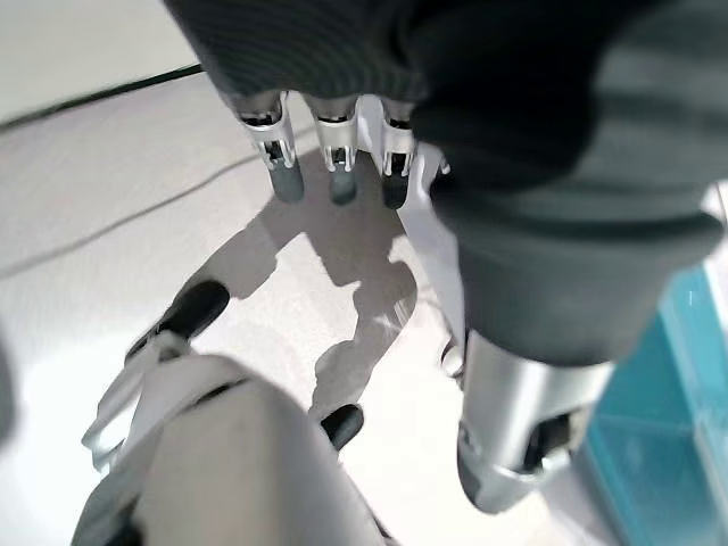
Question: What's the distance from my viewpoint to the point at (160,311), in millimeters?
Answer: 633 mm.

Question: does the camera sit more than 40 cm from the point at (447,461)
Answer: Yes.

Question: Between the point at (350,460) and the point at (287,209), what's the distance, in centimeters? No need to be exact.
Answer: 56 cm.

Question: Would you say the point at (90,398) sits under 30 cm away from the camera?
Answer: No.

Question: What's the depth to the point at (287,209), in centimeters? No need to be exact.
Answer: 71 cm.

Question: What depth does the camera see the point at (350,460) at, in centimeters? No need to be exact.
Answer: 78 cm.

